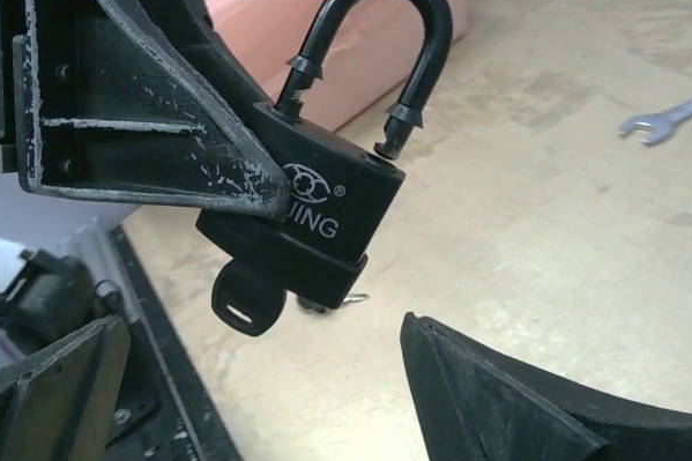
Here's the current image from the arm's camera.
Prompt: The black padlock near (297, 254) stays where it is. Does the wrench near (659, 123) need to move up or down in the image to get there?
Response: Down.

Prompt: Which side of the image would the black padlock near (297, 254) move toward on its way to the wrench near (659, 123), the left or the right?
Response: Right.

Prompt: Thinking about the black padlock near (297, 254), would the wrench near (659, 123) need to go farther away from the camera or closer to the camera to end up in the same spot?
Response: Closer.

